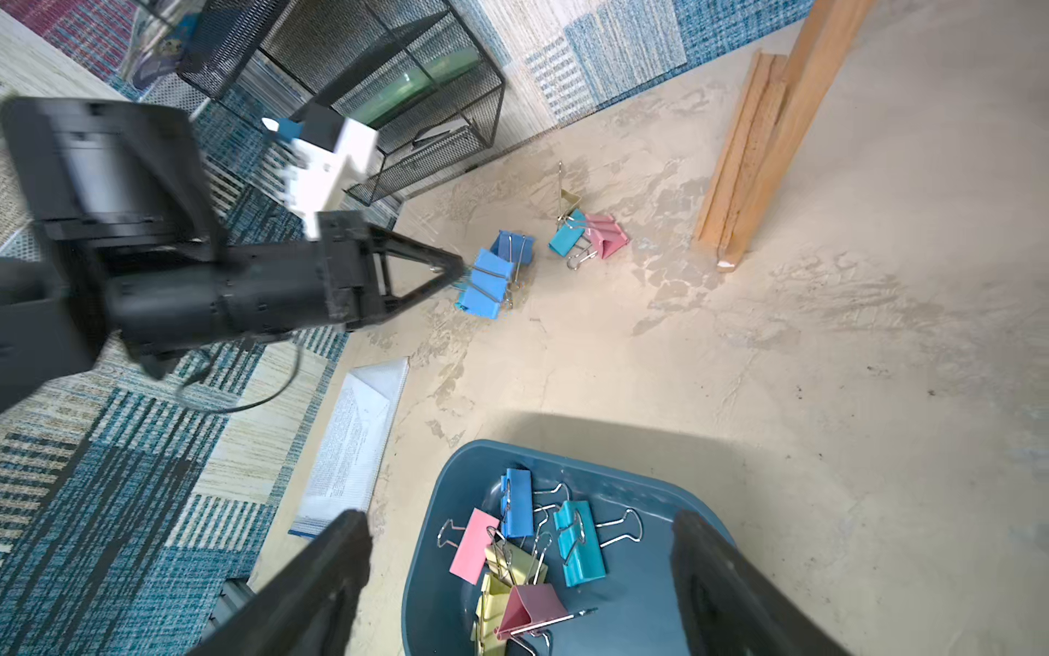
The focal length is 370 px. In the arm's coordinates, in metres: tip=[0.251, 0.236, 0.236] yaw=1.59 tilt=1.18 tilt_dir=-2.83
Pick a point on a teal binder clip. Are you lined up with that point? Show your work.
Teal binder clip: pixel (581, 548)
Going straight down, the gripper lands at: (714, 583)
Gap right in the image ~ -0.086 m
Gap up in the image ~ 0.023 m
Image right, in the arm's axes = (cos(yaw), sin(yaw)) = (cos(1.59), sin(1.59)) = (-0.019, 1.000)
Image up, in the arm's axes = (-sin(yaw), cos(yaw)) = (-1.000, -0.019)
Move = gap right * image right + gap up * image up = -0.086 * (-0.019, 1.000) + 0.023 * (-1.000, -0.019) = (-0.021, -0.086) m
Goal = tip + move = (0.251, 0.236) + (-0.021, -0.086) = (0.230, 0.150) m
Length of the move = sqrt((-0.021)**2 + (-0.086)**2) = 0.089 m
Lined up (within 0.02 m)? 0.089 >= 0.02, so no
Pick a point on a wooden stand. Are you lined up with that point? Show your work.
Wooden stand: pixel (744, 160)
Going straight down, the gripper lands at: (714, 583)
Gap right in the image ~ 0.114 m
Gap up in the image ~ 0.269 m
Image right, in the arm's axes = (cos(yaw), sin(yaw)) = (cos(1.59), sin(1.59)) = (-0.019, 1.000)
Image up, in the arm's axes = (-sin(yaw), cos(yaw)) = (-1.000, -0.019)
Move = gap right * image right + gap up * image up = 0.114 * (-0.019, 1.000) + 0.269 * (-1.000, -0.019) = (-0.271, 0.109) m
Goal = tip + move = (0.251, 0.236) + (-0.271, 0.109) = (-0.020, 0.345) m
Length of the move = sqrt((-0.271)**2 + 0.109**2) = 0.292 m
Lined up (within 0.02 m)? 0.292 >= 0.02, so no
